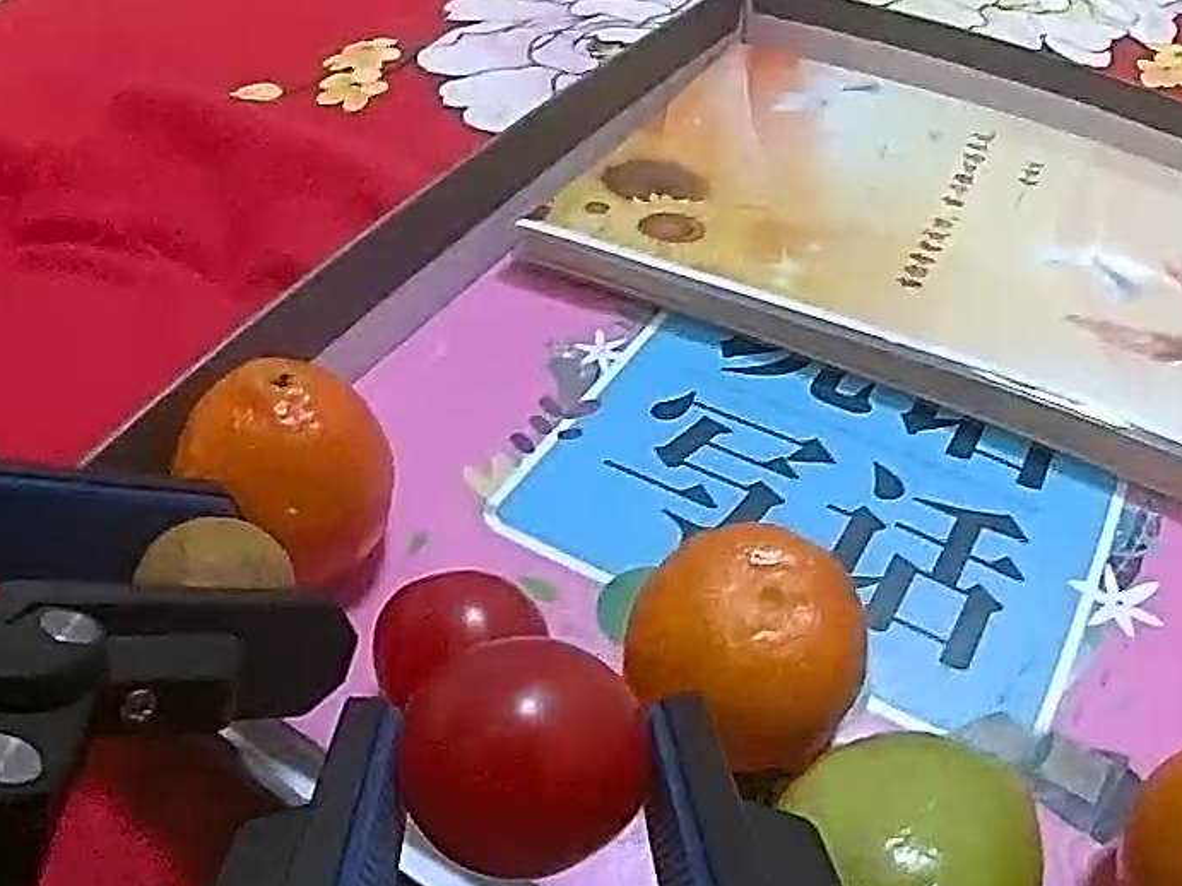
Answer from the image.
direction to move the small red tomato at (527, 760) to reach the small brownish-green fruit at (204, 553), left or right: left
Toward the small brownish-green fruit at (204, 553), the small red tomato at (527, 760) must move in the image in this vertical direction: up.
